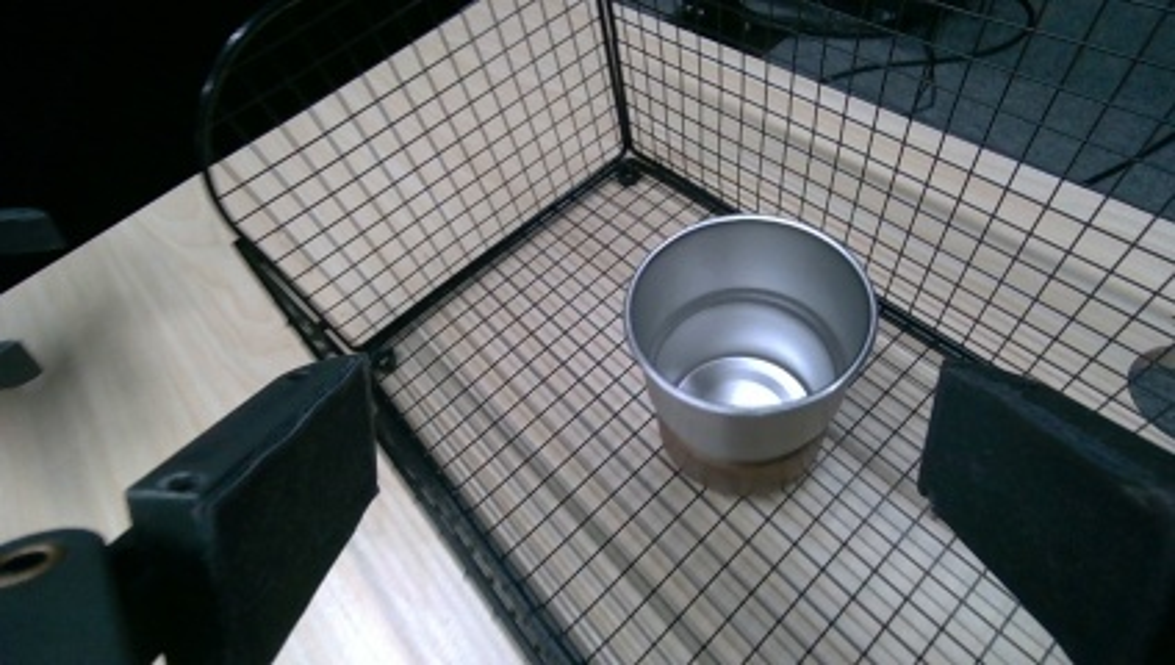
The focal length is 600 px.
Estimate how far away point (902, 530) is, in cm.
22.9
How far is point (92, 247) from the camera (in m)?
0.431
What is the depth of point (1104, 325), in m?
0.259
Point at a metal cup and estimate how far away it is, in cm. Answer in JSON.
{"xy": [752, 303], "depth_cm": 24.3}
